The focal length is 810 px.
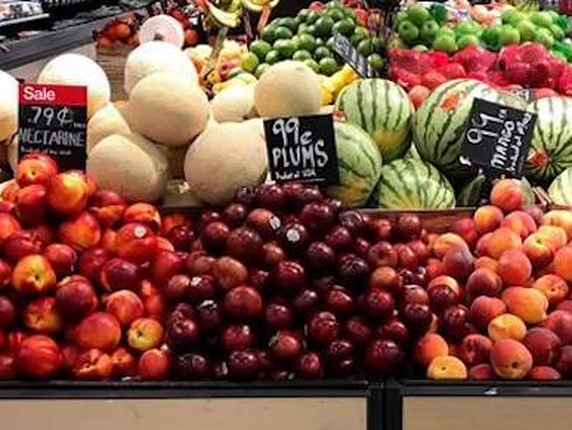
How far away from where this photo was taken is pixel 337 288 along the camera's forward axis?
4.70 ft

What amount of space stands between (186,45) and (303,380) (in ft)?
11.8

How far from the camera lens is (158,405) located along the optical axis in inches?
53.3

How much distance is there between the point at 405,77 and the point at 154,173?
1.18m

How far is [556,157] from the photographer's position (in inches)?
81.7

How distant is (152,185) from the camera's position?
5.97 ft

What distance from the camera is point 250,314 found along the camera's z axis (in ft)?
4.61

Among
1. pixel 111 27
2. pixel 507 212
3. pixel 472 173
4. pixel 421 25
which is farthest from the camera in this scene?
pixel 111 27

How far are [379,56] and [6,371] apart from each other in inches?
85.1

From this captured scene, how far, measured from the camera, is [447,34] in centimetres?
346

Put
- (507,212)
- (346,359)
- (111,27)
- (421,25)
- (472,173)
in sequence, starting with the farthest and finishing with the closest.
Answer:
1. (111,27)
2. (421,25)
3. (472,173)
4. (507,212)
5. (346,359)

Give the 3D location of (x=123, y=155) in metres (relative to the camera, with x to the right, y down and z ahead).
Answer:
(-0.35, -0.12, 1.78)

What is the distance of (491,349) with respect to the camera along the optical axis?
4.53 ft

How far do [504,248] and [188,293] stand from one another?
23.9 inches

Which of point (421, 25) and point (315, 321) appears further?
point (421, 25)

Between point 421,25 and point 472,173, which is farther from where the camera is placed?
point 421,25

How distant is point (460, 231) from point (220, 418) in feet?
2.16

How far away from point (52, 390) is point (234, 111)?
946mm

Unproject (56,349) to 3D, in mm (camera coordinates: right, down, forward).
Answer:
(-398, 235, 1440)

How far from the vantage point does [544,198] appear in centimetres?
193

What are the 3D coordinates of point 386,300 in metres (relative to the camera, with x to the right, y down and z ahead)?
(0.18, 0.15, 1.40)

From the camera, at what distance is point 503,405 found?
4.27 ft

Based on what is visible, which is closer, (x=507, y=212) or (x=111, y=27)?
(x=507, y=212)
